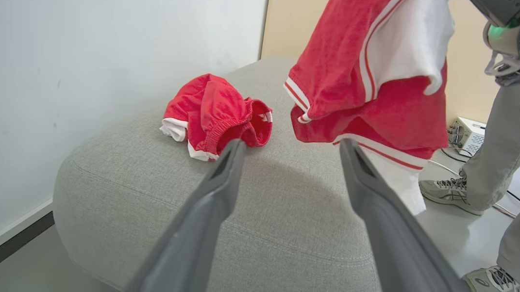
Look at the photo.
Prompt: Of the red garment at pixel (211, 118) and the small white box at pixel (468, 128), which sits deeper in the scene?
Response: the small white box

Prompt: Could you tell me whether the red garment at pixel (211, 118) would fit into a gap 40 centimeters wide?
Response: yep

